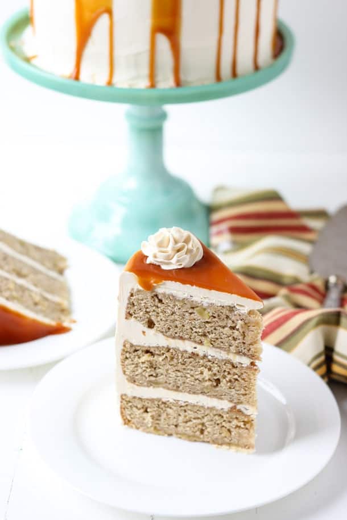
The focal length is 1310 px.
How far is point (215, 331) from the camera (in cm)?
86.3
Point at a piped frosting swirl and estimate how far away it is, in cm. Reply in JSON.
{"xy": [172, 248], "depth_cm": 84.9}
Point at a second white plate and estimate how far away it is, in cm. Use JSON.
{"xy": [178, 462], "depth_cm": 86.6}
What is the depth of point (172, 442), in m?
0.892
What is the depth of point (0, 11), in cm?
121.3
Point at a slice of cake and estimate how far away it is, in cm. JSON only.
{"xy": [188, 343], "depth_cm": 87.4}
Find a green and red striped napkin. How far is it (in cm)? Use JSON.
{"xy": [282, 274], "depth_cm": 107.8}
